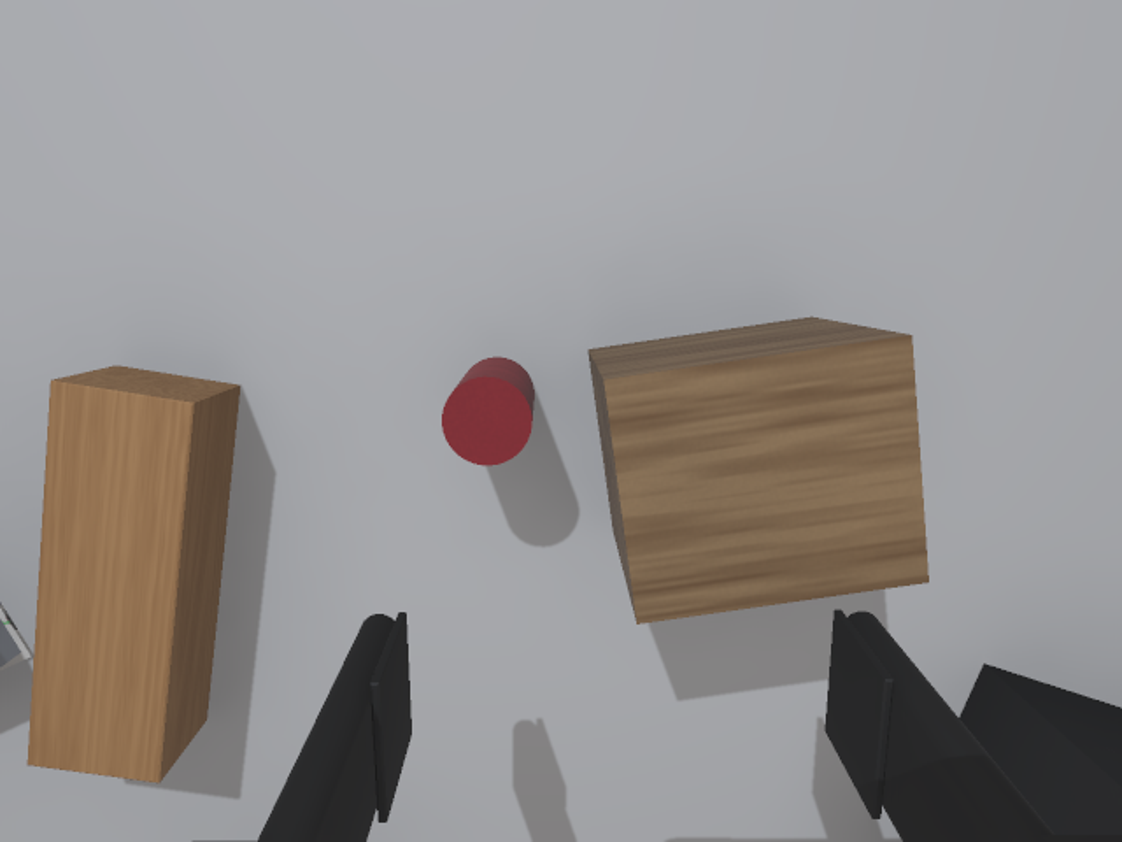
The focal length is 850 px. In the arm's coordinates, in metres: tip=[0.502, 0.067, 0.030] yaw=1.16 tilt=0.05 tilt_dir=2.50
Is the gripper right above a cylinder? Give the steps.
Cylinder: pixel (489, 413)
Spot straight below the gripper: (594, 533)
Error right in the picture ~ -0.022 m
Error up in the picture ~ 0.036 m
Picture right, in the arm's axes = (cos(yaw), sin(yaw)) = (cos(1.16), sin(1.16)) = (0.399, 0.917)
Picture up, in the arm's axes = (-sin(yaw), cos(yaw)) = (-0.917, 0.399)
Move = error right * picture right + error up * picture up = -0.022 * (0.399, 0.917) + 0.036 * (-0.917, 0.399) = (-0.042, -0.006) m
New position = tip + move = (0.502, 0.067) + (-0.042, -0.006) = (0.460, 0.061) m
Distance to move = sqrt((-0.042)**2 + (-0.006)**2) = 0.042 m
Lined up (within 0.02 m)? 0.042 >= 0.02, so no
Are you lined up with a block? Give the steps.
Block: pixel (761, 465)
Spot straight below the gripper: (594, 533)
Error right in the picture ~ 0.025 m
Error up in the picture ~ 0.030 m
Picture right, in the arm's axes = (cos(yaw), sin(yaw)) = (cos(1.16), sin(1.16)) = (0.399, 0.917)
Picture up, in the arm's axes = (-sin(yaw), cos(yaw)) = (-0.917, 0.399)
Move = error right * picture right + error up * picture up = 0.025 * (0.399, 0.917) + 0.030 * (-0.917, 0.399) = (-0.018, 0.035) m
New position = tip + move = (0.502, 0.067) + (-0.018, 0.035) = (0.484, 0.102) m
Distance to move = sqrt((-0.018)**2 + 0.035**2) = 0.039 m
Lined up (within 0.02 m)? 0.039 >= 0.02, so no
